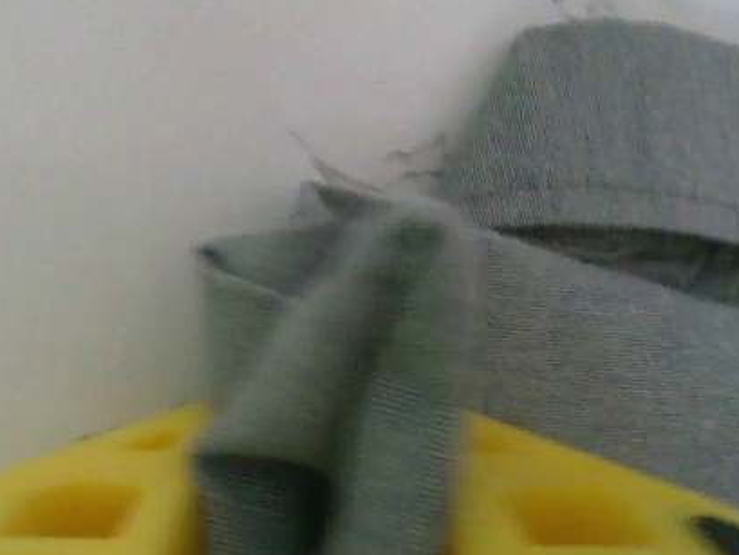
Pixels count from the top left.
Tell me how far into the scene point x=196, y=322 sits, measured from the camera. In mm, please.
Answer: 94 mm
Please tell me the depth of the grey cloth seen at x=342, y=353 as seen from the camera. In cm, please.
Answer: 7.5 cm
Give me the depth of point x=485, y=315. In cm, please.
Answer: 9.8 cm
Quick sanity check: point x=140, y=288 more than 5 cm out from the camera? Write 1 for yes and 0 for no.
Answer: 1
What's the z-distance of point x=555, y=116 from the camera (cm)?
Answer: 11.0 cm
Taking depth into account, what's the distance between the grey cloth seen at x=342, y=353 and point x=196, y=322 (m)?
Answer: 0.028 m
